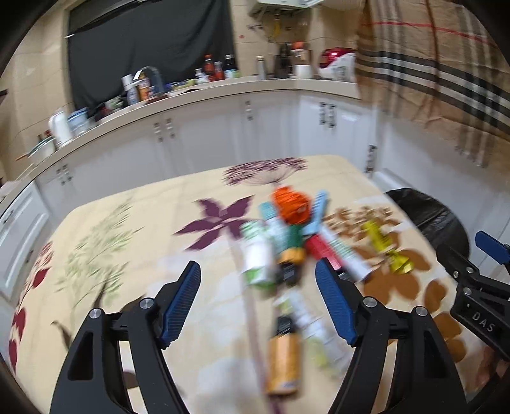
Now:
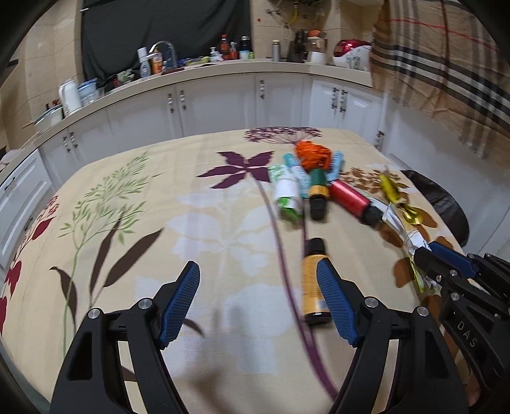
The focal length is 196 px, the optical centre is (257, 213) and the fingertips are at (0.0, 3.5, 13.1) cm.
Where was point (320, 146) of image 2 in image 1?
[297, 194]
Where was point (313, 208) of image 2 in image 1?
[285, 277]
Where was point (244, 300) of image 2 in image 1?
[216, 372]
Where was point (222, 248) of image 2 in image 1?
[196, 319]
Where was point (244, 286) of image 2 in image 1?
[215, 359]
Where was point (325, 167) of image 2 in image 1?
[304, 219]
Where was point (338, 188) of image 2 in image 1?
[316, 245]
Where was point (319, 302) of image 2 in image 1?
[284, 382]
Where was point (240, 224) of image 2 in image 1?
[214, 294]
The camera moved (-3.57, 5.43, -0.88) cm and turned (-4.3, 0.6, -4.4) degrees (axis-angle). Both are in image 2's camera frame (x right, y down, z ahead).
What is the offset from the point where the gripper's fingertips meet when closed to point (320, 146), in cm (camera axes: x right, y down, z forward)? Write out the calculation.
Match in image 1: (297, 194)
Lens distortion: too large to triangulate
Estimated depth ≈ 24.8 cm
Right of the camera ≈ 8.6 cm
Down from the camera ≈ -9.3 cm
From the fingertips = (right, down, depth) - fingertips = (8.6, -9.3, 24.8) - (0.0, 3.5, 13.1) = (8.6, -12.8, 11.7) cm
Between the fingers? no
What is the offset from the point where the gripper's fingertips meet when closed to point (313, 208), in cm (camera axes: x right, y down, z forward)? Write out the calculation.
Match in image 1: (285, 277)
Lens distortion: small
Without the rotation = (285, 277) rotated by (4.3, -0.6, 4.4) degrees = (278, 263)
Shift in y = 263 - 208 = 55 px
Pixels from centre = 263 - 213 = 50 px
Depth = (focal length × move down - pixels from centre × move ahead) / shift = (196 × 5.43 - 50 × (-0.88)) / 55 = (1064.28 - (-44)) / 55 = 1108.28 / 55 = 20.2 cm
Right of the camera ≈ 6.0 cm
Down from the camera ≈ -0.5 cm
From the fingertips = (right, down, depth) - fingertips = (6.0, -0.5, 20.2) - (0.0, 3.5, 13.1) = (6.0, -4.0, 7.1) cm
Between the fingers? no
